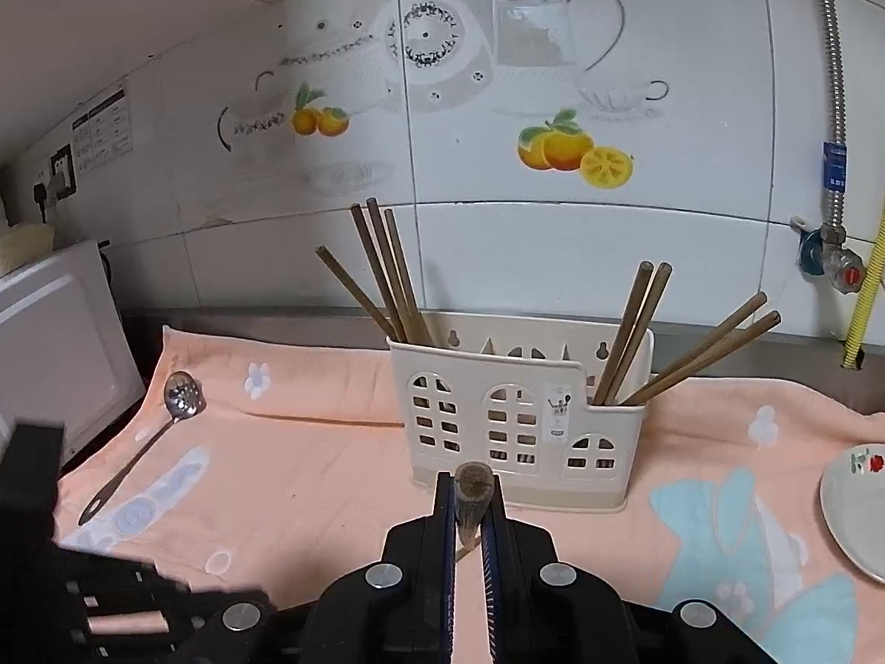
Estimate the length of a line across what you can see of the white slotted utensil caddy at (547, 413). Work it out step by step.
True size ≈ 18.6 cm
Edge pixels: (401, 405), (643, 419)
Size in the image = √((643 - 401)² + (419 - 405)²) = 242 px
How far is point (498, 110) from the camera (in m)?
0.35
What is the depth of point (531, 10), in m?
0.29
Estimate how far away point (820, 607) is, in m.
0.23
